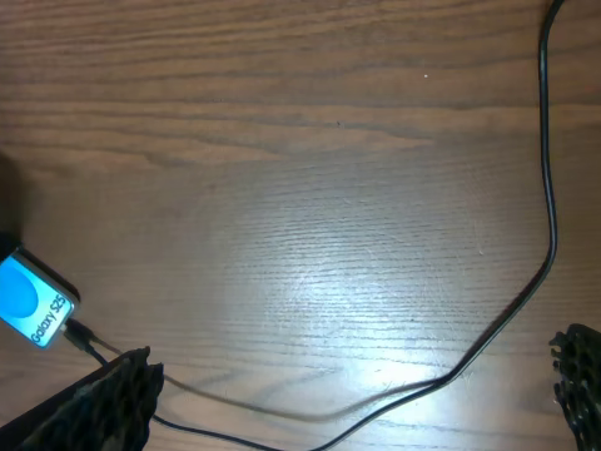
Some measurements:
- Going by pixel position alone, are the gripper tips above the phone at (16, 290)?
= no
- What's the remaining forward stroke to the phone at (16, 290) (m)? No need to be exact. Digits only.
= 0.21
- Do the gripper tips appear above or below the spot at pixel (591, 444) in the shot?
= above
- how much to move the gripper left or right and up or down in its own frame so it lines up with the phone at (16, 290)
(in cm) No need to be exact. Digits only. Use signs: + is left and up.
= (28, -12)
